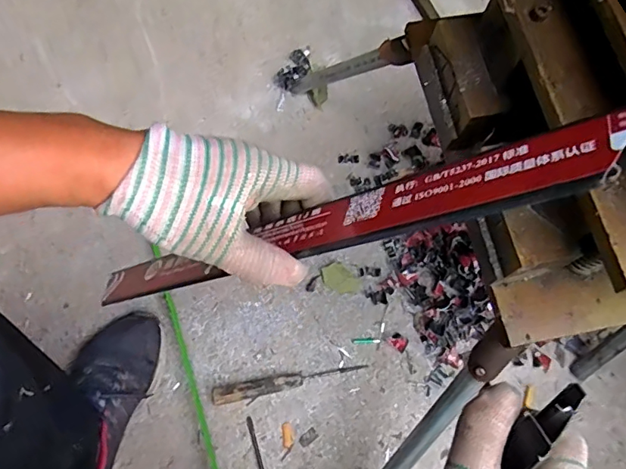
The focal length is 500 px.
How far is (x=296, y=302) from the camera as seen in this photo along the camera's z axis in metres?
0.77

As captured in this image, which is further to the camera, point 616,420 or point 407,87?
point 407,87

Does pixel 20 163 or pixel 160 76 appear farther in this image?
pixel 160 76

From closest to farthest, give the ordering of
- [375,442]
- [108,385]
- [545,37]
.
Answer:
[545,37] < [108,385] < [375,442]

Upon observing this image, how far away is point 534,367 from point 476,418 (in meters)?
0.55

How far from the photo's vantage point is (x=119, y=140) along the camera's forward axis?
28.1 cm

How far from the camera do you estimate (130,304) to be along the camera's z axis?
0.75 meters

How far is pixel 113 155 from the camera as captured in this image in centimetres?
27.5

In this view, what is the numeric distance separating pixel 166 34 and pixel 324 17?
306mm

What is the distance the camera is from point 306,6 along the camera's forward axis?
0.98 metres

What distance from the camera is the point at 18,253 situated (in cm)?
77.3

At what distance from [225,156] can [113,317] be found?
1.761ft

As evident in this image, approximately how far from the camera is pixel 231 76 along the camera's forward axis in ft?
2.95

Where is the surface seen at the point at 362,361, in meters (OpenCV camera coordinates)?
(0.073, 0.189, 0.740)

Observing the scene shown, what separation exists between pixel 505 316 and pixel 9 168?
0.39m

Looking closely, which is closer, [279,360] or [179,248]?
[179,248]

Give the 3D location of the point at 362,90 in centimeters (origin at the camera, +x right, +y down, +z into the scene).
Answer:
(8.9, -26.2, 90.7)

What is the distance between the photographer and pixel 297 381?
714mm

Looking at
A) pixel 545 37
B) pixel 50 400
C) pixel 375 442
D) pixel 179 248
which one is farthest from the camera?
pixel 375 442

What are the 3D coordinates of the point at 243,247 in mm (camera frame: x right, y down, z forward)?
(-42, 8, 300)

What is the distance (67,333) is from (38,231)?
0.17 meters

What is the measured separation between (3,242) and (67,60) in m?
0.36

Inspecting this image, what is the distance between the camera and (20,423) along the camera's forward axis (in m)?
0.44
